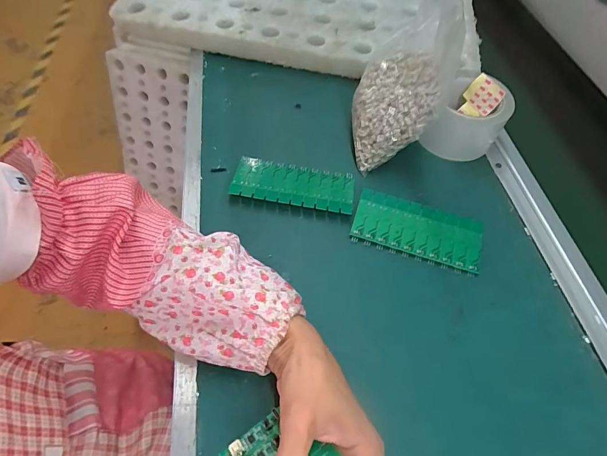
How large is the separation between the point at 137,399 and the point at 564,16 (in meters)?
0.87

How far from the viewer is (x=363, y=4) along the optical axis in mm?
599

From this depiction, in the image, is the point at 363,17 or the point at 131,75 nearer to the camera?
the point at 363,17

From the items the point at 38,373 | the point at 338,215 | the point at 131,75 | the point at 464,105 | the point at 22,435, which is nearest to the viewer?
the point at 22,435

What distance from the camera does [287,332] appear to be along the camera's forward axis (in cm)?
26.6

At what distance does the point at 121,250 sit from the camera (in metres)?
0.29

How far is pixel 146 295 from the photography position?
27.6cm

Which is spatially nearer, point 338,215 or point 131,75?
point 338,215

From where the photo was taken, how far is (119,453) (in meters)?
0.37

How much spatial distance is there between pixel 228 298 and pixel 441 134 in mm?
319

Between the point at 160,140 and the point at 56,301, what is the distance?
0.57 metres

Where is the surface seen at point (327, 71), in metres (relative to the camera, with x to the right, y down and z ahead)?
(0.036, -0.236, 0.532)

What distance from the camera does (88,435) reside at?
0.35 meters

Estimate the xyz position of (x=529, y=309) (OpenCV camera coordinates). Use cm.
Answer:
(22.6, 8.2, 35.4)

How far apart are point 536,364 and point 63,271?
41.1 cm

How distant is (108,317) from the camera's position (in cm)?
105.1

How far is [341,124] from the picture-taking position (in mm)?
530

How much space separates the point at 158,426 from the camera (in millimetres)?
395

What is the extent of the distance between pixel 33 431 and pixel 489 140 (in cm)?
54.4

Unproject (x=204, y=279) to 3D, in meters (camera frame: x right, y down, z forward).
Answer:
(-0.074, 0.038, 0.263)

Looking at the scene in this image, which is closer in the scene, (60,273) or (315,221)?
(60,273)

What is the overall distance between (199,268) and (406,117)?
0.28m

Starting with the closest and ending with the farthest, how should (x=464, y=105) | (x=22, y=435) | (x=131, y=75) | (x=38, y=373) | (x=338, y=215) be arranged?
(x=22, y=435), (x=38, y=373), (x=338, y=215), (x=464, y=105), (x=131, y=75)
